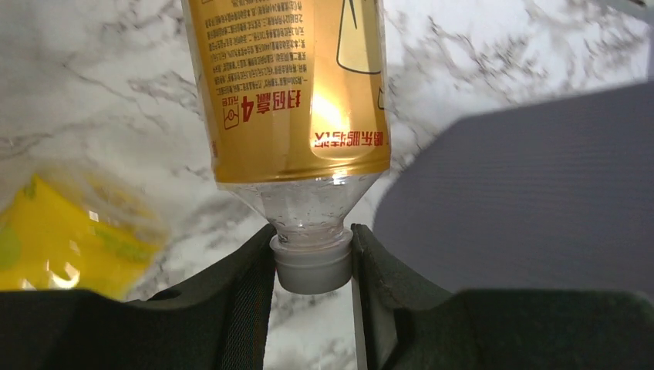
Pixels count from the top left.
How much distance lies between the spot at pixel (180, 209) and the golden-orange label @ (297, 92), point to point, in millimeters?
approximately 164 millimeters
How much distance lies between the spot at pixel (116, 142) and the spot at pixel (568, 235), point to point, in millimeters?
approximately 251 millimeters
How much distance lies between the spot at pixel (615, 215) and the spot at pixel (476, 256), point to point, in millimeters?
approximately 70 millimeters
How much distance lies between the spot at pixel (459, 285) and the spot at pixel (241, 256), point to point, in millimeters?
approximately 158 millimeters
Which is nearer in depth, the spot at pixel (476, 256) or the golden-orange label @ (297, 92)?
the golden-orange label @ (297, 92)
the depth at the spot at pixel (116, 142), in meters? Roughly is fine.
approximately 0.20 meters
